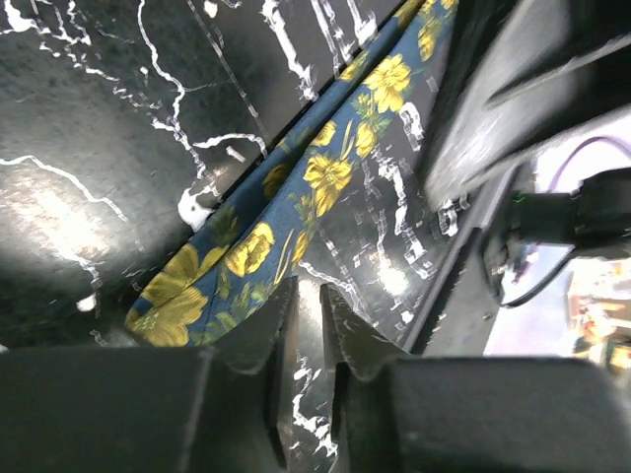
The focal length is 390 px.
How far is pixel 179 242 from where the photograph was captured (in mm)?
168

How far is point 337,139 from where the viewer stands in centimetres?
21.8

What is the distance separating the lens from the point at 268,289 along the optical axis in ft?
0.527

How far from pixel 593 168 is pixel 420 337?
21.80 inches

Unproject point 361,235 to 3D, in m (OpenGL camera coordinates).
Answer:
(0.030, 0.003, -0.264)

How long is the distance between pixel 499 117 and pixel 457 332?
30.6 centimetres

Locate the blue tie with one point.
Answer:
(325, 177)

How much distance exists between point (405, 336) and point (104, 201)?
24.9 cm

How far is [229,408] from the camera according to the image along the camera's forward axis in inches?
1.89

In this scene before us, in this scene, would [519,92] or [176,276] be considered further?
[176,276]

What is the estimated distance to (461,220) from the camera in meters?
0.385

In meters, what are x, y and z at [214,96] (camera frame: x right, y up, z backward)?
(-0.047, 0.066, -0.176)

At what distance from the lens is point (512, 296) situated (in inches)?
19.36

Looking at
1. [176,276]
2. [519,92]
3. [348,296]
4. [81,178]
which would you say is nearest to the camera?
[519,92]

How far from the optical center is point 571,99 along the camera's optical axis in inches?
5.09

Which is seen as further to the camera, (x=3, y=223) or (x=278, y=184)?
(x=278, y=184)

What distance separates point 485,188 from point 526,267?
0.583 ft

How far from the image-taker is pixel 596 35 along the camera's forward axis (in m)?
0.120
